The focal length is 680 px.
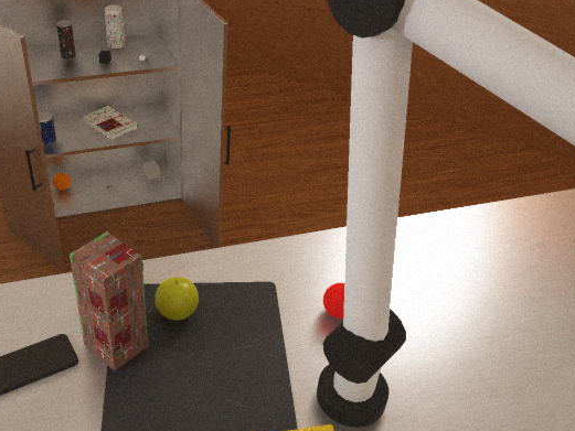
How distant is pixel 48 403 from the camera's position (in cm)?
100.0

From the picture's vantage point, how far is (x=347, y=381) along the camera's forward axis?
99.8 centimetres

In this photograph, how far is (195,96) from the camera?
2.419m

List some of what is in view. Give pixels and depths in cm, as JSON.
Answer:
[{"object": "box", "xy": [110, 299], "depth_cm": 96.1}, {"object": "phone", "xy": [28, 365], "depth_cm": 104.1}]

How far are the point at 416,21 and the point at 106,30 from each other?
2.067 metres

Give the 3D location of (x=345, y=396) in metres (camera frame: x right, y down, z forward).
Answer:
(0.086, 0.268, 1.016)

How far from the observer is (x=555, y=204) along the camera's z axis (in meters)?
1.507

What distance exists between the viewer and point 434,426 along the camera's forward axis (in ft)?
3.418

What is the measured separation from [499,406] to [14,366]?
758 millimetres

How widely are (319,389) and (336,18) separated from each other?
0.570 metres

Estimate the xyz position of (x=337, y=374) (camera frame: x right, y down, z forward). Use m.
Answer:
(0.073, 0.235, 1.015)

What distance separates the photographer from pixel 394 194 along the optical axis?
2.674 ft

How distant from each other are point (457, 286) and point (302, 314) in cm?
30.2

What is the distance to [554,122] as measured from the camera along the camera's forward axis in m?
0.624

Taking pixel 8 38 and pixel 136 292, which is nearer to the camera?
pixel 136 292

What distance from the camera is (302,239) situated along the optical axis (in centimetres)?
134.6
